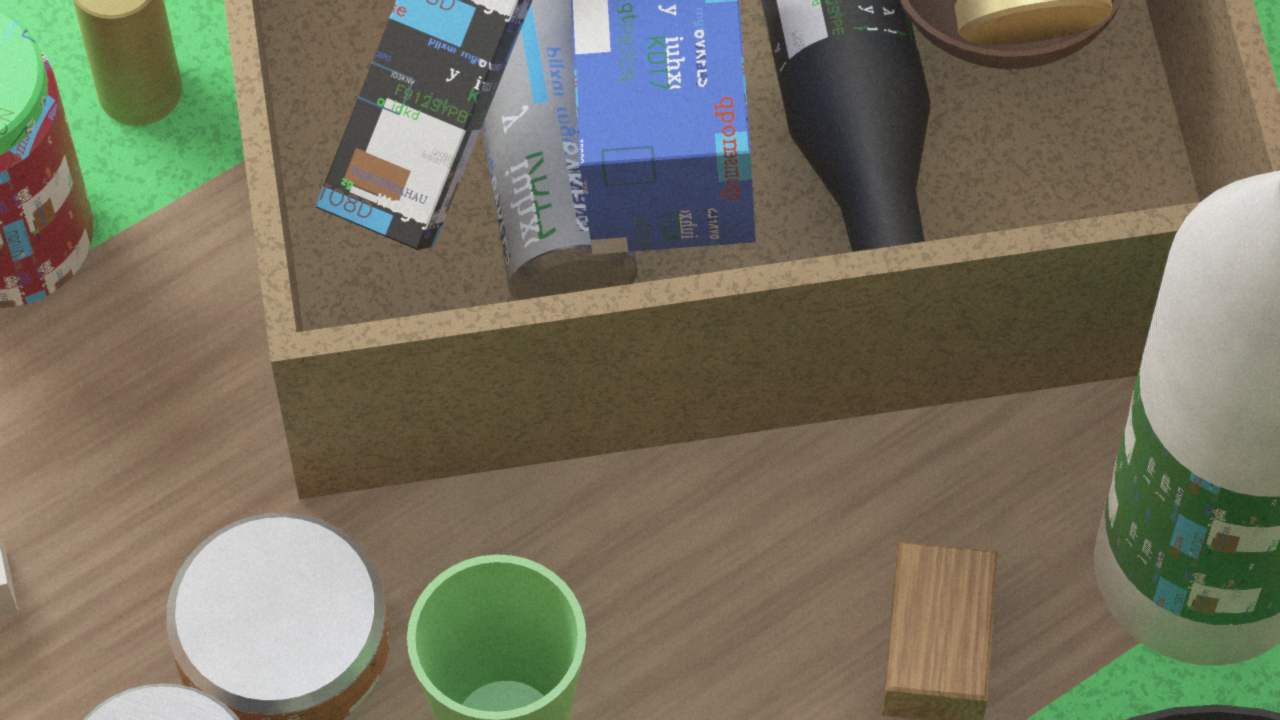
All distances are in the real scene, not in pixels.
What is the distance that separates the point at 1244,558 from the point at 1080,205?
0.233 m

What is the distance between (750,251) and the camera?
1.513m

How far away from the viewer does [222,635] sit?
4.589 feet

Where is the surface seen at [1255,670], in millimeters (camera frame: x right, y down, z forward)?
(242, 122, 1428)

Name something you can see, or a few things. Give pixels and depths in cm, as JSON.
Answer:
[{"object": "bottle", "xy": [856, 108], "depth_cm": 148.0}, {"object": "block", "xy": [940, 633], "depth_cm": 140.5}]

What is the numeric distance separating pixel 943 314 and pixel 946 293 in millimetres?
17

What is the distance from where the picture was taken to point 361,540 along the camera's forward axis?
4.776ft

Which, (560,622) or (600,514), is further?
(600,514)

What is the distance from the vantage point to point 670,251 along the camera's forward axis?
151.3 cm

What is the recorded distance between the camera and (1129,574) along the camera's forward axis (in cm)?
139.9

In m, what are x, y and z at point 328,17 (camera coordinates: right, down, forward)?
(-0.134, -0.148, 1.567)

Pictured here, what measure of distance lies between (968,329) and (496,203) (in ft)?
0.669

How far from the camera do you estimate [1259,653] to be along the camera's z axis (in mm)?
1429

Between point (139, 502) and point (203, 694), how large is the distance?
18.1 centimetres

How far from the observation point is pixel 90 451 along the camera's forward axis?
1.475 meters

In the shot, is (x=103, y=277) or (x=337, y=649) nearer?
(x=337, y=649)

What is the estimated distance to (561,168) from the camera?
57.88 inches

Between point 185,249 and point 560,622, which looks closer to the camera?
point 560,622
